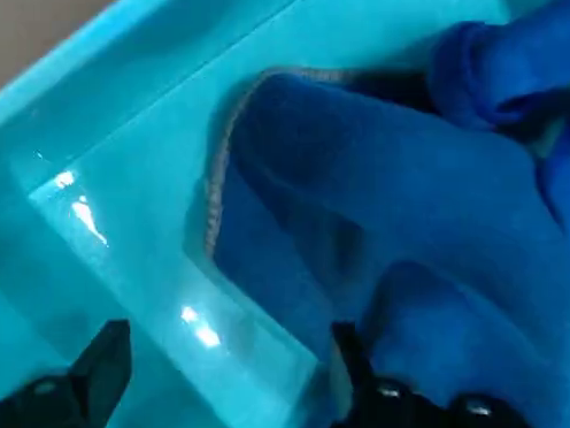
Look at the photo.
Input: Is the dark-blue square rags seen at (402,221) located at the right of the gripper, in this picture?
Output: yes
